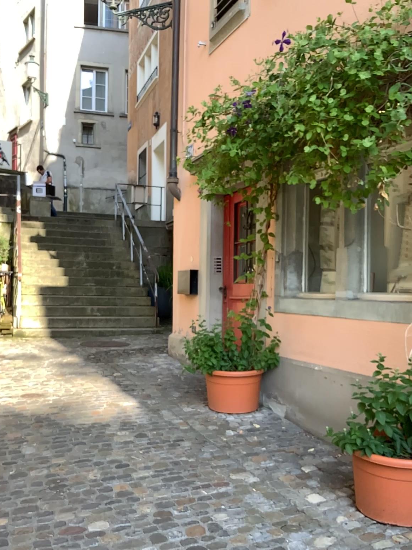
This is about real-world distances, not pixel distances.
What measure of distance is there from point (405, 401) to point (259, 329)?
1.99 meters

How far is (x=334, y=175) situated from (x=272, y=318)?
1625mm

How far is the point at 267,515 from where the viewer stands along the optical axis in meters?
2.85

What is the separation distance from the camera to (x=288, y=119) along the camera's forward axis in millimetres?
3397

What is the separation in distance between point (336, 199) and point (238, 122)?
1182 mm

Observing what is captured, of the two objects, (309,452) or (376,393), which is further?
(309,452)

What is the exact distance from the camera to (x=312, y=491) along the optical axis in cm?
315

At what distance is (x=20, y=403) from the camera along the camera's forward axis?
4644 mm

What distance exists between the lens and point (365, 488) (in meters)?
2.85

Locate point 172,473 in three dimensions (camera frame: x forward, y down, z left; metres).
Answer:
(3.34, 1.18, 0.20)

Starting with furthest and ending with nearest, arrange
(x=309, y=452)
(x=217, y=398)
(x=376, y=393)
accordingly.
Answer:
(x=217, y=398)
(x=309, y=452)
(x=376, y=393)

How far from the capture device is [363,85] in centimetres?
325

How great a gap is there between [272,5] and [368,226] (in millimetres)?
2252

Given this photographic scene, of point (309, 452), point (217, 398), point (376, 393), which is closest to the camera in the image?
point (376, 393)

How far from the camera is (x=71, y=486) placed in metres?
3.12

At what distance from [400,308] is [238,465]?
1383 millimetres

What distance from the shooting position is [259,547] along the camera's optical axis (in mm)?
2541

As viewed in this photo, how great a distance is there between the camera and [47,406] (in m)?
4.59

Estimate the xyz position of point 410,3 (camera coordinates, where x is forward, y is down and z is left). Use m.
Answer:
(3.31, -1.54, -1.16)

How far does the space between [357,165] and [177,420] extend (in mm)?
2294

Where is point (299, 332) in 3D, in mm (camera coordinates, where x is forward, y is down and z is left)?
(4478, 452, -735)

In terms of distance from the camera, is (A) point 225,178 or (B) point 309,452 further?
(A) point 225,178
